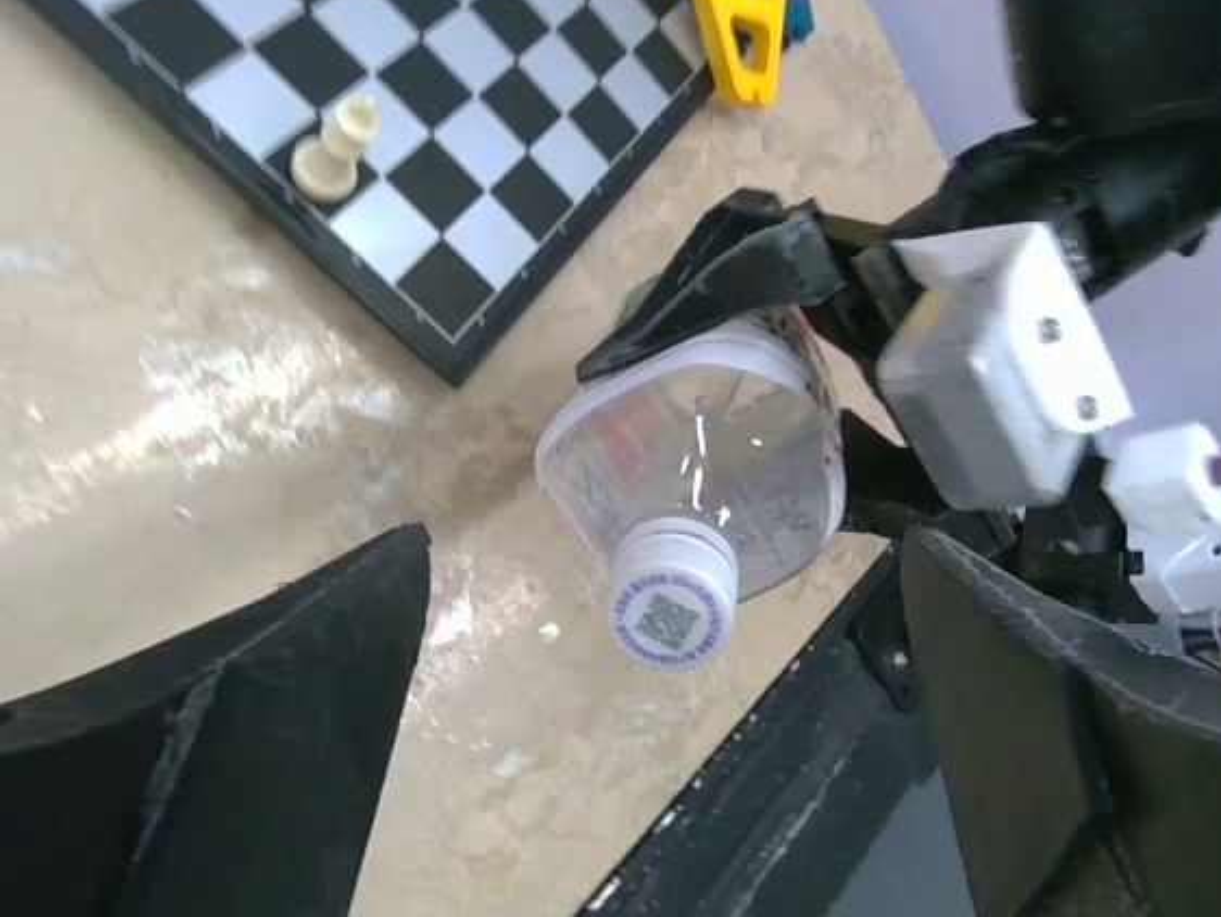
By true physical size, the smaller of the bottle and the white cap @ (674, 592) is the white cap.
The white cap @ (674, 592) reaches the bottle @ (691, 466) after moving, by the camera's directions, 0.1 inches to the right, 1.0 inches up and 1.5 inches forward.
